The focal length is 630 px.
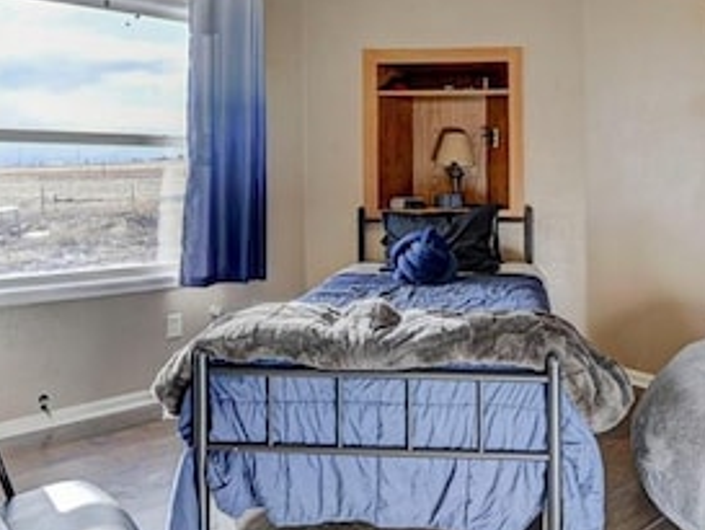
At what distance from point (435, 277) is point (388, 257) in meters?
0.50

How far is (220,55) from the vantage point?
11.0ft

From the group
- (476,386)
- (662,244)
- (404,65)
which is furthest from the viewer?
(404,65)

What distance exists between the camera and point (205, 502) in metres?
1.89

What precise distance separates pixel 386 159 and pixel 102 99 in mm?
1600

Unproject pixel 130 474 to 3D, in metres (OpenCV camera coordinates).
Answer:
(-0.86, 0.82, 2.80)

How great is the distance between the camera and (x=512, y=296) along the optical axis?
2745 millimetres

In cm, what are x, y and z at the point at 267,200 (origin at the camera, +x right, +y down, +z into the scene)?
(-46, -40, 371)

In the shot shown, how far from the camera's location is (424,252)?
3.12 meters

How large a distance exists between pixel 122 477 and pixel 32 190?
1396 mm

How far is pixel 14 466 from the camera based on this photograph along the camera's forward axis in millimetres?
2894

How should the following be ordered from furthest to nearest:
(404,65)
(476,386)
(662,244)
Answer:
(404,65), (662,244), (476,386)

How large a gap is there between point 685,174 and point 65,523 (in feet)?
9.56

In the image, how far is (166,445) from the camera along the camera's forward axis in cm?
307

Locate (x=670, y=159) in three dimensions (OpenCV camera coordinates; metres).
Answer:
(1.67, -0.56, 3.04)

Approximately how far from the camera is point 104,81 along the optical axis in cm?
324

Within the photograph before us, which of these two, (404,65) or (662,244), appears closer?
(662,244)

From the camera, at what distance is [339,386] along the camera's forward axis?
1.80m

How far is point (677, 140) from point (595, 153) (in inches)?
21.7

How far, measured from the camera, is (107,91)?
325cm

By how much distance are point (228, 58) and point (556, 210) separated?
207 cm

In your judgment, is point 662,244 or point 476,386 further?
point 662,244
